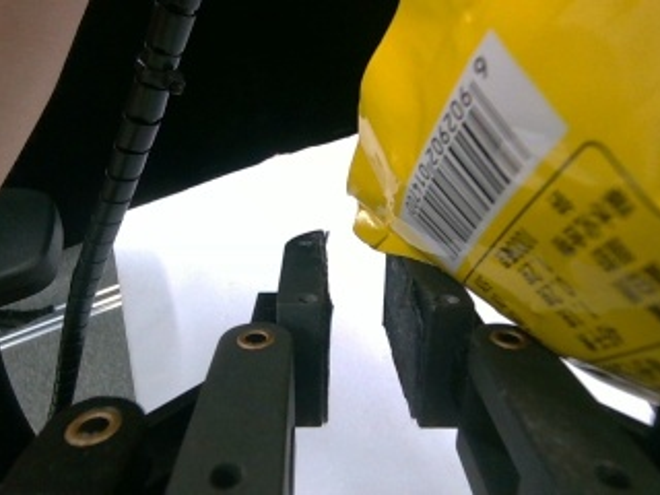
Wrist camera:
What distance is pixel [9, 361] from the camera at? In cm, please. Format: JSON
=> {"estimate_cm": 106.2}
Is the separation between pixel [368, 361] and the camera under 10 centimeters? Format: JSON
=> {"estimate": false}
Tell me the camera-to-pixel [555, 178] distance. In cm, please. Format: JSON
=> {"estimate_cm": 5.3}
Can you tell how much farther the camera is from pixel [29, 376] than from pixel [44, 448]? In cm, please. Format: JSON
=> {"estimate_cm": 97.2}
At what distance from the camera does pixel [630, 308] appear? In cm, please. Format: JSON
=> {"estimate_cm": 5.4}
